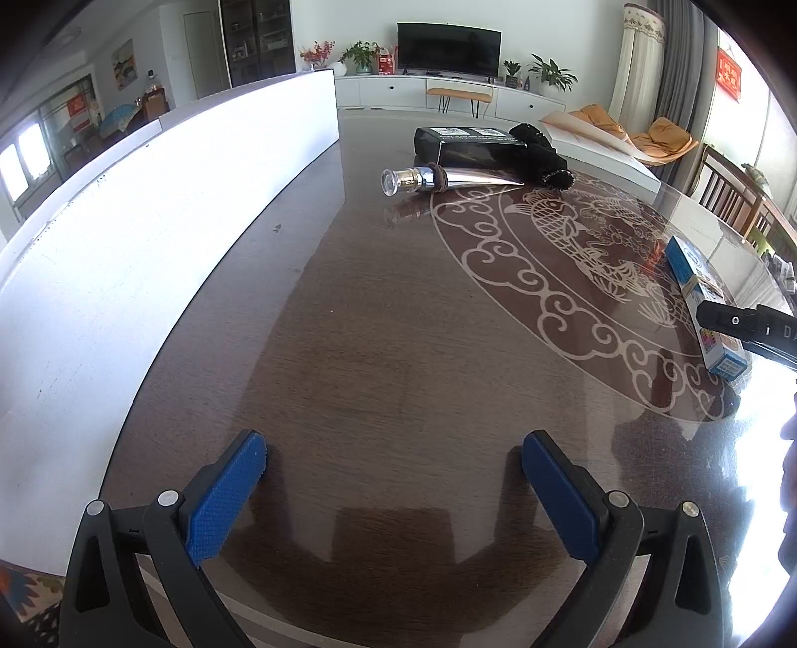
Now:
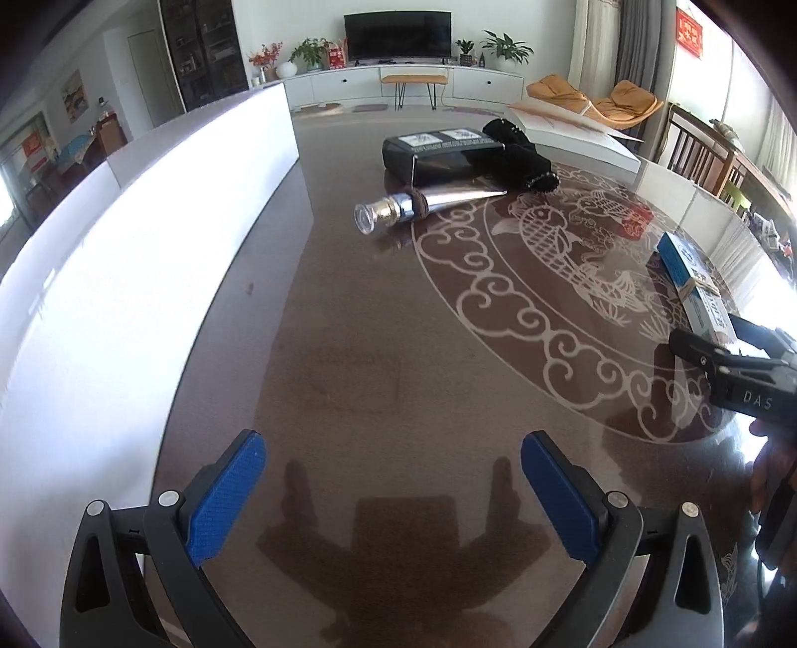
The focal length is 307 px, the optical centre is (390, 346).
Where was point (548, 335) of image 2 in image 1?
[546, 293]
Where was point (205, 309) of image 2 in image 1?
[234, 240]
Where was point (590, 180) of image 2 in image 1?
[607, 189]
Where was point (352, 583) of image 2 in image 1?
moved
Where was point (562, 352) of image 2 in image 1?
[558, 308]
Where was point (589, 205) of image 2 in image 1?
[601, 206]
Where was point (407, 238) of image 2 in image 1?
[426, 207]
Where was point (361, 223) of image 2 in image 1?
[386, 186]
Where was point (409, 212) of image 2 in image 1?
[430, 183]
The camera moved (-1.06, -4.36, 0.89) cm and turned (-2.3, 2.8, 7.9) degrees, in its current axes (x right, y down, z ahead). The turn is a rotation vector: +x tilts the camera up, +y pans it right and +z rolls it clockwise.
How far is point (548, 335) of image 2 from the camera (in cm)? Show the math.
In image 1: (546, 293)
Lens distortion: too large to triangulate
Depth by eye: about 15.7 cm
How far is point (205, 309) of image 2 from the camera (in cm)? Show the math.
In image 1: (234, 240)
Lens distortion: too large to triangulate
Depth by eye: about 17.7 cm
